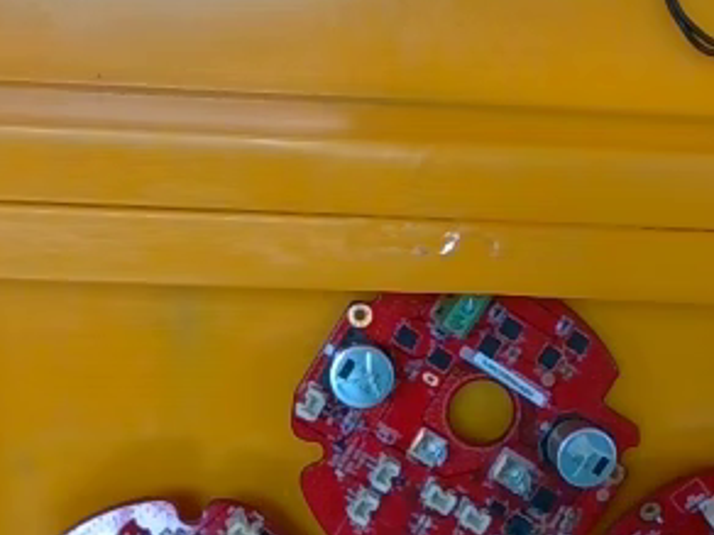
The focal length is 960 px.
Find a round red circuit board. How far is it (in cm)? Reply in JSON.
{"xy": [394, 480], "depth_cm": 26.2}
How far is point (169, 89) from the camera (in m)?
0.24
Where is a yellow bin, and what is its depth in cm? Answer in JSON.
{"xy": [194, 8], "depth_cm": 23.5}
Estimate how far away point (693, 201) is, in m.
0.19
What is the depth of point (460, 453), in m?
0.27
